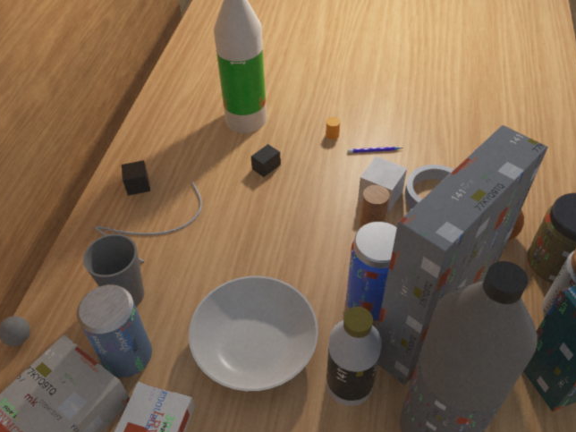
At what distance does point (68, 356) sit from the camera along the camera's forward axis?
70.2 cm

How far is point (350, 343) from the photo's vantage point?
2.064 feet

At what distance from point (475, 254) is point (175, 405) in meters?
0.38

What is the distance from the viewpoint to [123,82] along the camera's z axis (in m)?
1.40

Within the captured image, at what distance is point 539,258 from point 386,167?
24.8 cm

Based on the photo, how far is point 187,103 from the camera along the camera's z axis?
110.3 cm

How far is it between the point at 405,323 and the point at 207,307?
272mm

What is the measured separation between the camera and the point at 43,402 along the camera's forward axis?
26.17 inches

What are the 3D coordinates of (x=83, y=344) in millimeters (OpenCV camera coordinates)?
(-274, 173, 779)

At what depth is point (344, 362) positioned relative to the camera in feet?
2.10

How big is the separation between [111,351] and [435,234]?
15.73 inches

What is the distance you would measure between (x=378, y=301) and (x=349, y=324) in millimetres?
148

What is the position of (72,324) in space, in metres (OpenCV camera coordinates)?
(-0.297, 0.149, 0.800)

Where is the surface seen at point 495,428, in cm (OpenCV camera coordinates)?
(24.3, 24.9, 70.2)

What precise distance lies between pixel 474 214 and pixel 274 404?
34.5 cm

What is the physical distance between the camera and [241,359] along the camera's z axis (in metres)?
0.76

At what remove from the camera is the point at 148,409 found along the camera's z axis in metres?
0.69

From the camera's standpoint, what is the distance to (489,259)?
0.71 m
